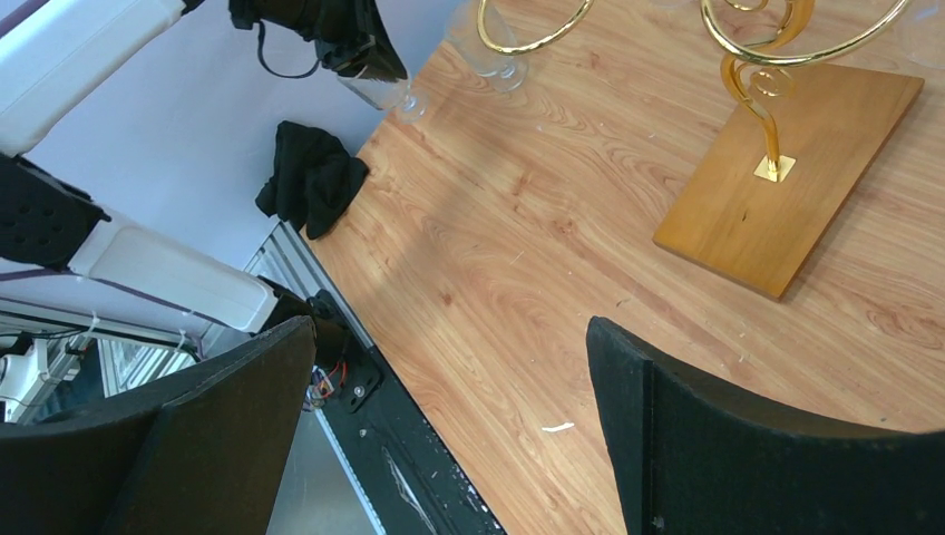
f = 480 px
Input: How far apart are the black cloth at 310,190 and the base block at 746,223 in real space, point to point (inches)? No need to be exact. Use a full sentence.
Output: The distance from the black cloth at 310,190 to the base block at 746,223 is 23 inches.
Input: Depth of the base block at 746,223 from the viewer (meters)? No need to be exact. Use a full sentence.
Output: The camera sees the base block at 746,223 at a depth of 0.42 meters.
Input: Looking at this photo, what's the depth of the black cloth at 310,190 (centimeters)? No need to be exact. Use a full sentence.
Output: The black cloth at 310,190 sits 74 centimeters from the camera.
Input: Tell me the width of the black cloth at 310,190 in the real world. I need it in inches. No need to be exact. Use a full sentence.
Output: To fit around the black cloth at 310,190, the fingers should spread 5 inches.
